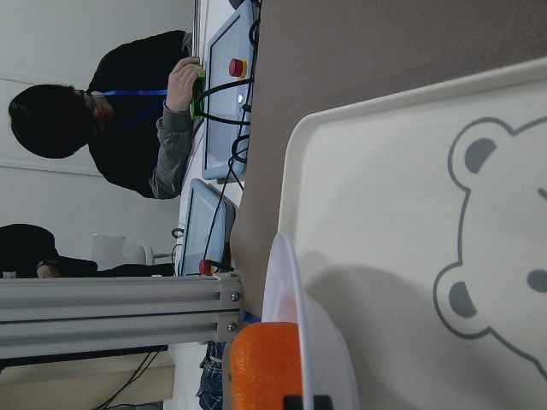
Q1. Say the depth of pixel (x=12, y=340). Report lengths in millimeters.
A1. 326 millimeters

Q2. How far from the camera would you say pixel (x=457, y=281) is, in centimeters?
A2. 19.2 centimeters

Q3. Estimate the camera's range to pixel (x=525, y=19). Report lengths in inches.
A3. 6.8 inches

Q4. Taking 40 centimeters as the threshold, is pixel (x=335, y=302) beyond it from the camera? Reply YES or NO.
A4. NO

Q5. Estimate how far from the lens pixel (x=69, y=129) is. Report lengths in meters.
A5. 1.110 meters

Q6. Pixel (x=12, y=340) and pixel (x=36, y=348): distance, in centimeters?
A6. 1.9 centimeters

